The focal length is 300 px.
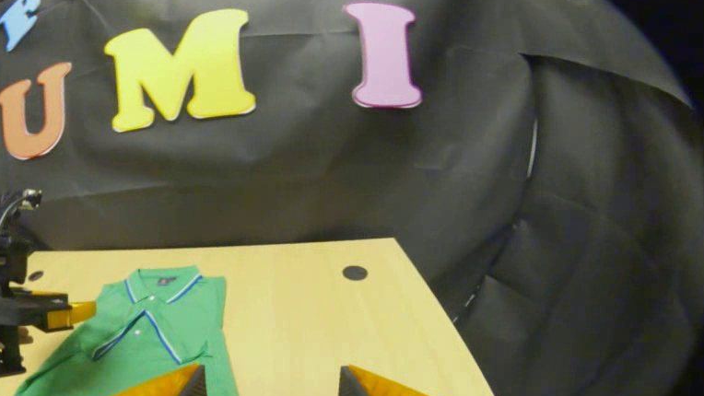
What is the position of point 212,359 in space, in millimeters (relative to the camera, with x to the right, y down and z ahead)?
(-189, 262, 329)

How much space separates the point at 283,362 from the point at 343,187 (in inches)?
17.80

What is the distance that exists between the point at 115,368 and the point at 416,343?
471mm

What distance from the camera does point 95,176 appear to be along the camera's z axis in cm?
53.6

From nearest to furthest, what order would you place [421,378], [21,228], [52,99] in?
[421,378] → [52,99] → [21,228]

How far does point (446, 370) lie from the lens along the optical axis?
340mm

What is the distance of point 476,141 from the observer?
2.316 ft

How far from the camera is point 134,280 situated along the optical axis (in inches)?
18.95

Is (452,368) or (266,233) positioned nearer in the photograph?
(452,368)

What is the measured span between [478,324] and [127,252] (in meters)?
1.115

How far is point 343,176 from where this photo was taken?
26.74 inches

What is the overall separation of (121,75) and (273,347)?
2.420 ft

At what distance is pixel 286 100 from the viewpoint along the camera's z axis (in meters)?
0.597

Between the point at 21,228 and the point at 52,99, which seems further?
the point at 21,228

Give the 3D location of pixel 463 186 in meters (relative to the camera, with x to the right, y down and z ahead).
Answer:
(0.295, -0.042, 0.741)

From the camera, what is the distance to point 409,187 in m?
0.719

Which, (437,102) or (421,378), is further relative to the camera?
(437,102)

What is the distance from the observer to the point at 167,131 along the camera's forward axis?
56.2 centimetres

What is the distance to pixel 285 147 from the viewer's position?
0.629 metres

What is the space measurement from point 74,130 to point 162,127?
0.875 ft

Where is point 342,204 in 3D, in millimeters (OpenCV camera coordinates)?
(-22, 18, 706)

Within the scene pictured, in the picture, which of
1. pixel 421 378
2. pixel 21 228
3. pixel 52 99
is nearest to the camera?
pixel 421 378

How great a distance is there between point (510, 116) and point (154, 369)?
980mm
